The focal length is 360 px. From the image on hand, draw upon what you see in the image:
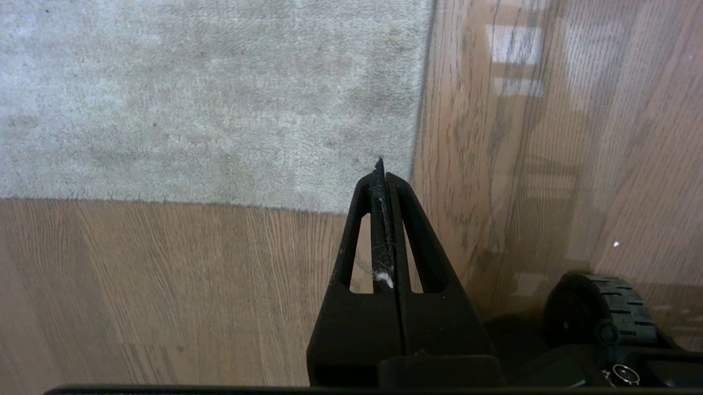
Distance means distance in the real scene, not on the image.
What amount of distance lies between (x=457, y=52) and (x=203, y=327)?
0.577 m

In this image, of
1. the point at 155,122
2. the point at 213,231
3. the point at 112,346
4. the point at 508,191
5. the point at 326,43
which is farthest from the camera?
the point at 112,346

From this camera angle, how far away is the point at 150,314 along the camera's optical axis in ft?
1.972

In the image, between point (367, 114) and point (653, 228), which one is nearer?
point (367, 114)

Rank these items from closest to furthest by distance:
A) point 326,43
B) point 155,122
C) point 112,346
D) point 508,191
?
point 326,43 < point 155,122 < point 508,191 < point 112,346

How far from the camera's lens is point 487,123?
1.481 feet

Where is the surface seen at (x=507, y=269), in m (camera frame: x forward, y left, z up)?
(0.538, -0.234, -0.101)

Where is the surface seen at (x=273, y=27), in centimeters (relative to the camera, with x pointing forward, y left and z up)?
(40.4, 9.0, 20.0)

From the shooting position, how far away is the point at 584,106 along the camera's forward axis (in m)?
0.438

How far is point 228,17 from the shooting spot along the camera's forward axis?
0.402 meters

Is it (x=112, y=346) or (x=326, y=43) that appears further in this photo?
(x=112, y=346)

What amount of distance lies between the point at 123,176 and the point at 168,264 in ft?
0.502

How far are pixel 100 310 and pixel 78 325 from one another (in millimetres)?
58

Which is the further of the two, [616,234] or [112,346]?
[112,346]

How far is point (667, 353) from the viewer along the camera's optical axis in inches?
14.14

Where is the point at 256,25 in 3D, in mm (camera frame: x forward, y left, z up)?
(404, 110, 203)

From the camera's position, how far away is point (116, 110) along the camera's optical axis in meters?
0.453

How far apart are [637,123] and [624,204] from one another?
113mm

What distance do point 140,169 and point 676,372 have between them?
25.69 inches

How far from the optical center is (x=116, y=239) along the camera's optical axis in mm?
543

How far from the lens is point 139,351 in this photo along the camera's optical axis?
0.635 metres

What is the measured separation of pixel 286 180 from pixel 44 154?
0.342 metres

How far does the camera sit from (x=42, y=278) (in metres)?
0.579
